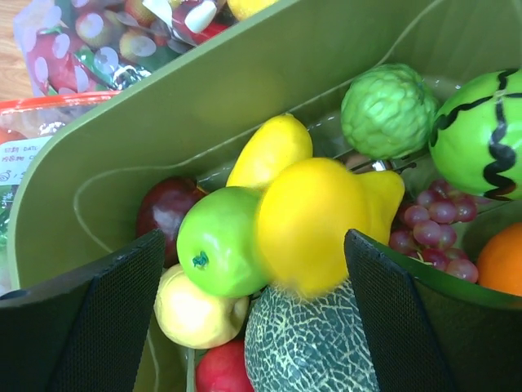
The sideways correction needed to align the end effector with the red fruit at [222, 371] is 2.6 centimeters left.
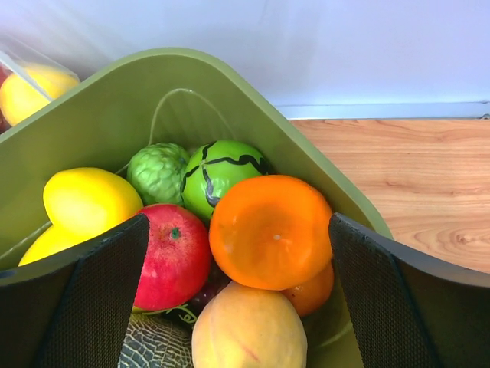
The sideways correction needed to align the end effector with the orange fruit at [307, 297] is 4.9 centimeters right.
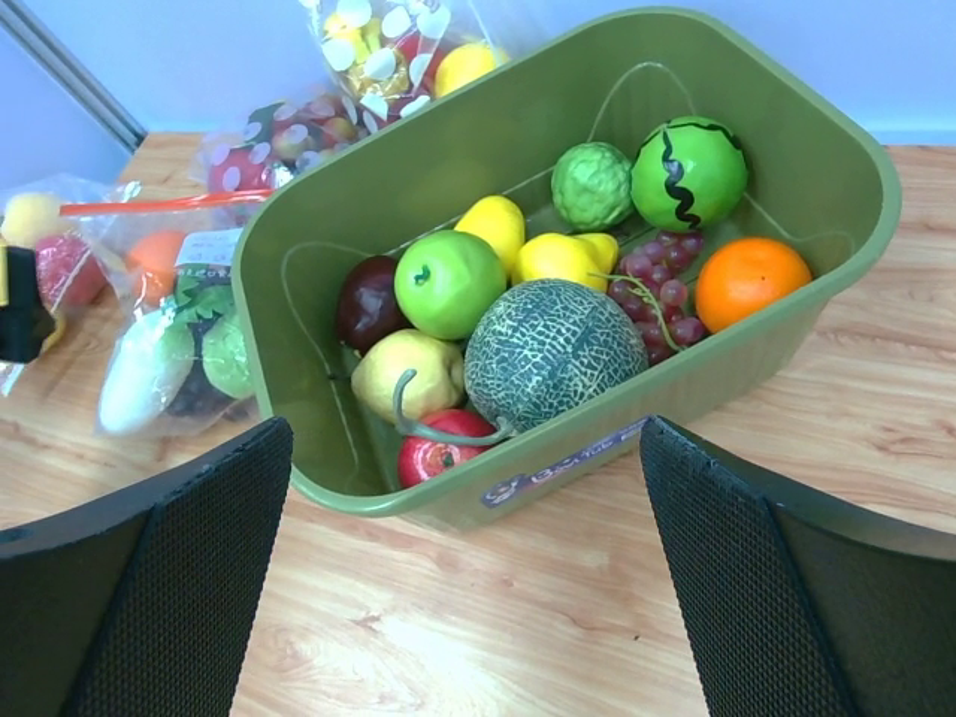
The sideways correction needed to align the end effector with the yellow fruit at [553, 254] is 6.1 centimeters right.
